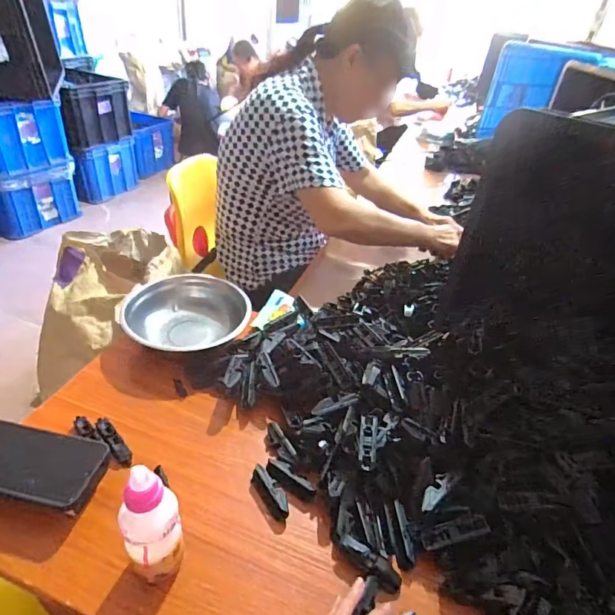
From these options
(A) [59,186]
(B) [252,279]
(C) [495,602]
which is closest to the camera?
(C) [495,602]

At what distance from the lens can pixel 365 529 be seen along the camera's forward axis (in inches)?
18.98

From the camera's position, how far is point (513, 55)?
6.783 ft

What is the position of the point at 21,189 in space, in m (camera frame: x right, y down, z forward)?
(-1.500, -0.617, 2.213)

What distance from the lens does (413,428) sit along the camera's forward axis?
53.4 cm

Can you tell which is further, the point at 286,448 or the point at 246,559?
the point at 286,448

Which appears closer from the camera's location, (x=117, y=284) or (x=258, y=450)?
(x=258, y=450)

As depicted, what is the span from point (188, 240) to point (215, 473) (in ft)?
2.63

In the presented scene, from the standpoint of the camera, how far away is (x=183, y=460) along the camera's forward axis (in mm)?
545

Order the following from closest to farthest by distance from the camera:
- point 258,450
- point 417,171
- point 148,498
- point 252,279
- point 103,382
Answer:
point 148,498 → point 258,450 → point 103,382 → point 252,279 → point 417,171

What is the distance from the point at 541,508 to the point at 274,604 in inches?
11.88

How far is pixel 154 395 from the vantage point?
0.63 metres

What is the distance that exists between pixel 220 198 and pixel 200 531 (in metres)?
0.81

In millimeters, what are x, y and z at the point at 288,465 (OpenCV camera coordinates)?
(-24, 201, 538)

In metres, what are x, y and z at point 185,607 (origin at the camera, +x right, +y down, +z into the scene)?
(-0.121, 0.297, 0.419)

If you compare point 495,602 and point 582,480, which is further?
point 582,480

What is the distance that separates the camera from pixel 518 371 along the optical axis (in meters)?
0.53

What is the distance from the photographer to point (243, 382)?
624mm

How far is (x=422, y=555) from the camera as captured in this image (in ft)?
1.51

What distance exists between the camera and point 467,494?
1.600ft

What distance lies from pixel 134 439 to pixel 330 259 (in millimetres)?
662

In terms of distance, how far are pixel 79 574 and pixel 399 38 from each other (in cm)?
105.0

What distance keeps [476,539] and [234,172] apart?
2.895 feet
